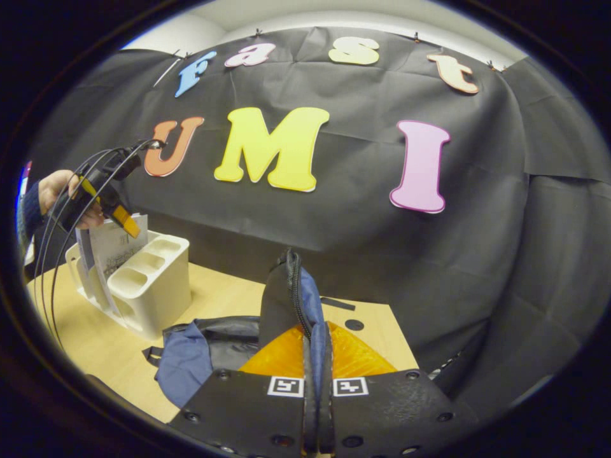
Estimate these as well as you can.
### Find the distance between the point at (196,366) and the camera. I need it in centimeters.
26.6 cm

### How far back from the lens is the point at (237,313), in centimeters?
51.0 cm

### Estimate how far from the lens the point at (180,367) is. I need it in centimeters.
24.8 cm

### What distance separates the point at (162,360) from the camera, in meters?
0.246 m

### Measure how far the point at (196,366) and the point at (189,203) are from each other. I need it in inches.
25.3 in

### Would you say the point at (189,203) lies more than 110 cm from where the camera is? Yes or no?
no

